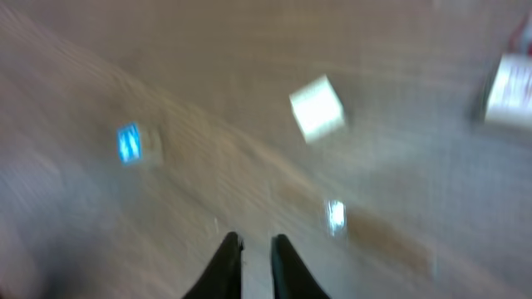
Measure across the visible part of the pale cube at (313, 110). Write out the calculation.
Actual size ~ 3.3 cm
Opposite edges: (296, 120), (338, 97)
Size in pixels = sqrt((338 - 296)**2 + (120 - 97)**2) = 48 px
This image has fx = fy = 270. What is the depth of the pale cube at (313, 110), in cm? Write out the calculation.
Depth = focal length * actual size / size in pixels = 270 * 3.3 / 48 = 18.6 cm
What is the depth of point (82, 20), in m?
0.410
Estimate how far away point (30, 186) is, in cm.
39.9
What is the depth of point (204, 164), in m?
0.266
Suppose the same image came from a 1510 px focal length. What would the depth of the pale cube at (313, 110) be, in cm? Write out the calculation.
Depth = focal length * actual size / size in pixels = 1510 * 3.3 / 48 = 103.8 cm
